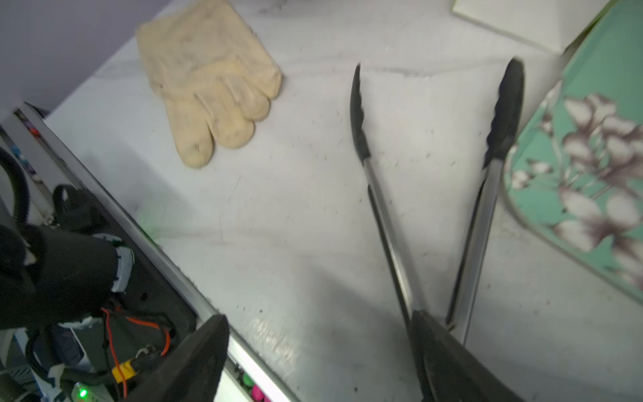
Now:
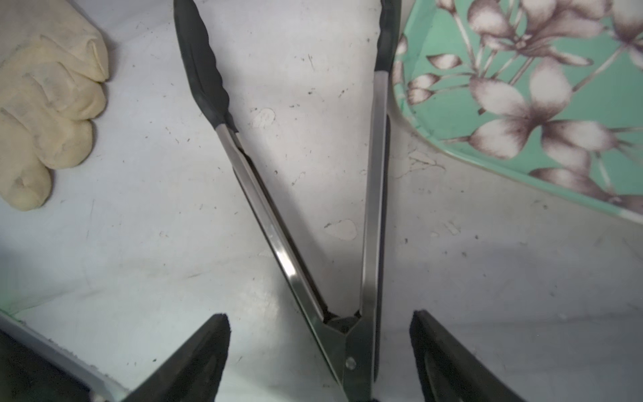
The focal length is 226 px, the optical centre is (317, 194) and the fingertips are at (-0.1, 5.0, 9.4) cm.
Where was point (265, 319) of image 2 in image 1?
[360, 309]
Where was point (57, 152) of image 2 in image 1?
[229, 136]
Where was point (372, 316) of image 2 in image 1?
[461, 335]
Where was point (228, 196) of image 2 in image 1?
[348, 207]
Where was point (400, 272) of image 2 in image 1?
[480, 309]
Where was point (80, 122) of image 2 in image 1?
[248, 120]
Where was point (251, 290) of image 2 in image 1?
[353, 283]
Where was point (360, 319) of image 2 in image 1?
[453, 330]
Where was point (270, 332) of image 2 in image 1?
[361, 321]
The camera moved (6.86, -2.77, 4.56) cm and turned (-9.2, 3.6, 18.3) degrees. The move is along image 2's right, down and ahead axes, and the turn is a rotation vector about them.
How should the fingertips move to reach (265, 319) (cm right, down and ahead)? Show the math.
Same point in image 1: (360, 309)
Lens distortion: small
With the camera's turn undone = (360, 309) rotated by (9.2, -3.6, -18.3) degrees = (369, 250)
Shift in x = 369 - 265 = 104 px
Pixels from centre = 369 - 317 = 52 px
Depth = (focal length * move right - pixels from centre * move ahead) / shift = (226 * 6.86 - 52 * 4.56) / 104 = (1550.36 - 237.12) / 104 = 1313.24 / 104 = 12.6 cm
Right of the camera ~ -2.9 cm
Down from the camera ~ 6.6 cm
From the fingertips = (right, down, depth) - fingertips = (-2.9, 6.6, 12.6) - (-0.1, 5.0, 9.4) = (-2.8, 1.6, 3.2) cm
Between the fingers? no
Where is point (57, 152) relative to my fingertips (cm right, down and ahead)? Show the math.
Same point in image 1: (229, 136)
Lens distortion: small
With the camera's turn undone = (229, 136) rotated by (9.2, -3.6, -18.3) degrees = (187, 130)
Shift in x = 187 - 57 = 130 px
Pixels from centre = 187 - 317 = -130 px
Depth = (focal length * move right - pixels from centre * move ahead) / shift = (226 * 6.86 - (-130) * 4.56) / 130 = (1550.36 - (-592.8)) / 130 = 2143.16 / 130 = 16.5 cm
Right of the camera ~ -19.1 cm
Down from the camera ~ -2.8 cm
From the fingertips = (right, down, depth) - fingertips = (-19.1, -2.8, 16.5) - (-0.1, 5.0, 9.4) = (-19.0, -7.8, 7.1) cm
Between the fingers? no
